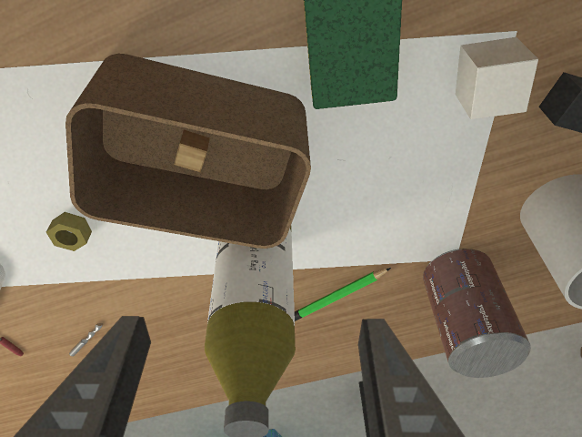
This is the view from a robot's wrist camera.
Answer this for the image: the bin at 144,152 closer to the camera than the bottle at 251,330?
Answer: No.
Give the depth of the can at 474,315 relative to the camera. Use a full sentence.
Answer: Measured from the camera, the can at 474,315 is 41.6cm away.
How far away does the cube at 495,77 sit from the point where this was shot? Use a full sentence.
Answer: The range from the camera to the cube at 495,77 is 30.8cm.
What's the depth of the sponge at 353,51 in this frame? Use a full sentence.
Answer: The estimated depth of the sponge at 353,51 from the camera is 30.9cm.
Find how much deeper the spot at 437,348 is than the block at 192,151 in this image. Use a full sentence.
Answer: The camera's distance to the spot at 437,348 is greater than its distance to the block at 192,151 by 24.9cm.
